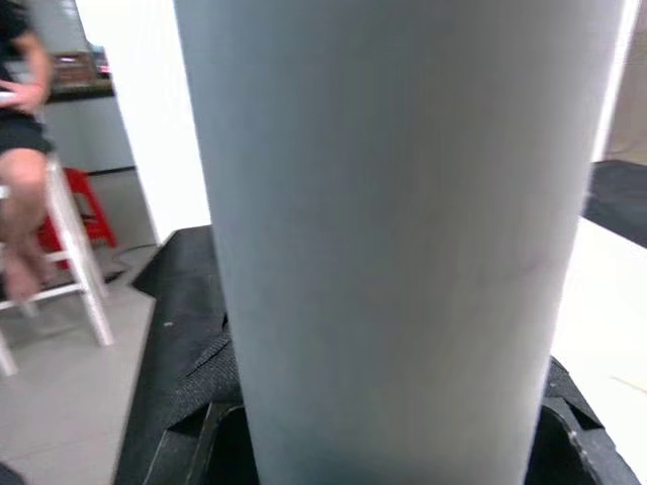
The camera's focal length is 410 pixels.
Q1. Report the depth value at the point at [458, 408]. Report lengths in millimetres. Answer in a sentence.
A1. The point at [458, 408] is at a depth of 62mm.

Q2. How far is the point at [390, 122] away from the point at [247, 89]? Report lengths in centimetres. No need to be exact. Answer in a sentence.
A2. The point at [390, 122] and the point at [247, 89] are 2cm apart.

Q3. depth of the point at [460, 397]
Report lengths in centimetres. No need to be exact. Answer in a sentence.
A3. From the lens, the point at [460, 397] is about 6cm away.

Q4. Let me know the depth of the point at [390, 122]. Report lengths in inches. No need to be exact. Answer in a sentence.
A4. The z-distance from the camera to the point at [390, 122] is 2in.

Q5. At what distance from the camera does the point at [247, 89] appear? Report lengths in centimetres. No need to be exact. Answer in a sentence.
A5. The point at [247, 89] has a depth from the camera of 5cm.

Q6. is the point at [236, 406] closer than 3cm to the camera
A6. Nope

